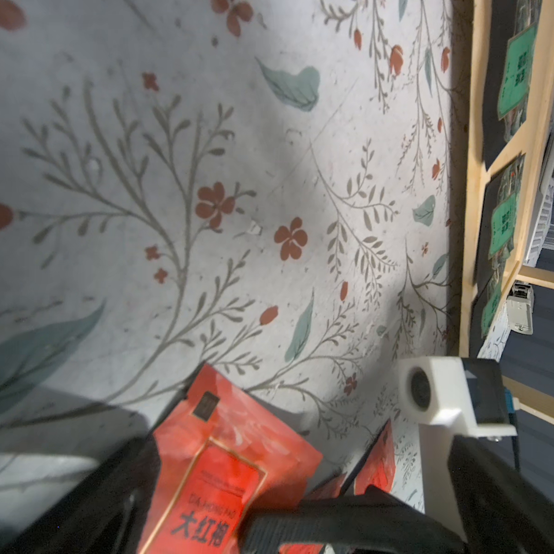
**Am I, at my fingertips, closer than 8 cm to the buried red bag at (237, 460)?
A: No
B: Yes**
B: Yes

